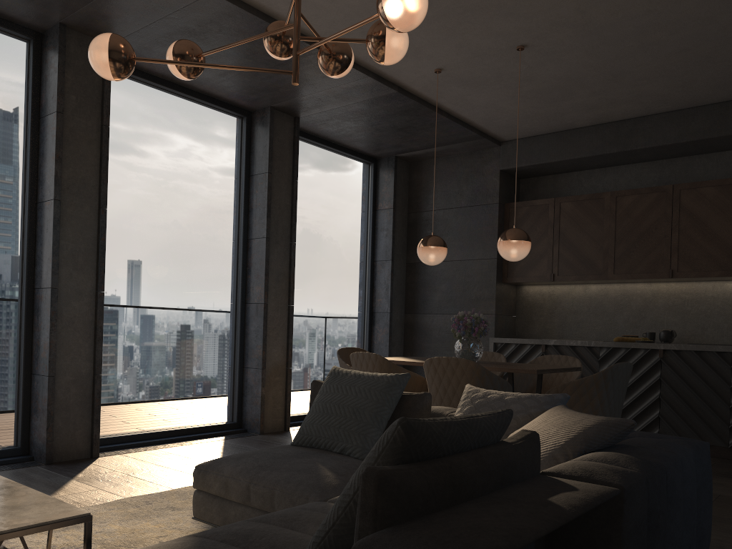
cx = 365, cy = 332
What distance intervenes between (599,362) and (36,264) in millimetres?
4844

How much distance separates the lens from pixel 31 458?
4.39 metres

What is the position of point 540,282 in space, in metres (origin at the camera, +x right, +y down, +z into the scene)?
(1.86, -0.53, 6.70)

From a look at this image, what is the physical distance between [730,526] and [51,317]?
4337 millimetres

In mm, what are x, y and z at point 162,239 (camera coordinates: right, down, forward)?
(-1700, -779, 5276)

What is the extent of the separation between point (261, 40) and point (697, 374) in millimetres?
4437

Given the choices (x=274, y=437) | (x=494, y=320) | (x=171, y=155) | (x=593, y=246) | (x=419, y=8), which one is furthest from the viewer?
(x=494, y=320)

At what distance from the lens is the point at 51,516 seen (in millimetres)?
2124

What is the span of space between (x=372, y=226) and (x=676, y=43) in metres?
3.71

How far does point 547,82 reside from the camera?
16.9 ft

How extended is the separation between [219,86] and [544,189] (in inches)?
143

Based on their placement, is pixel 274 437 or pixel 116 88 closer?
pixel 116 88

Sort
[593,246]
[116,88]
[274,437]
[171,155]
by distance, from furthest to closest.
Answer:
[593,246]
[274,437]
[171,155]
[116,88]

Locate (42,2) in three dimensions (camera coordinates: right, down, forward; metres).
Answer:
(-2.06, -2.10, 4.03)

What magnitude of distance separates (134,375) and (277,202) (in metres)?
2.04

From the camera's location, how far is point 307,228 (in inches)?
260

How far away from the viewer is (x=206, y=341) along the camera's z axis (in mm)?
5647

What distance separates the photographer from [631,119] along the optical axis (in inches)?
233

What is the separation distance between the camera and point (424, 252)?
489 cm

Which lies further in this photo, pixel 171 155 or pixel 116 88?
pixel 171 155

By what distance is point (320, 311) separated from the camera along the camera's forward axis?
679cm

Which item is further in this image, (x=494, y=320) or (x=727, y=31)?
(x=494, y=320)

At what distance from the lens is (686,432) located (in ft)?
18.1
